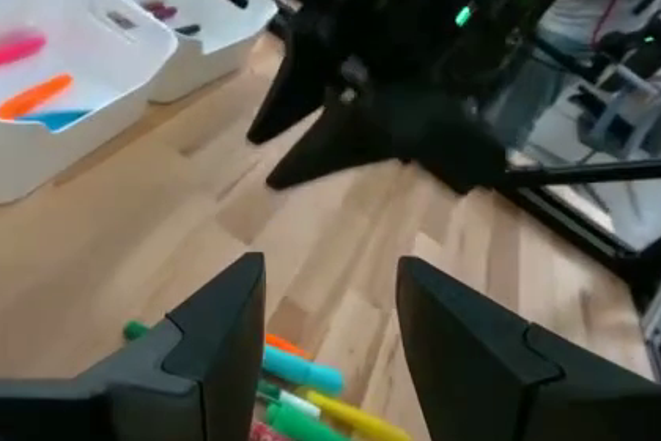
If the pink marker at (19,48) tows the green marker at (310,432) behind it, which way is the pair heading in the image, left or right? left
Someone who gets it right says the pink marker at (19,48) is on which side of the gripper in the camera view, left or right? left
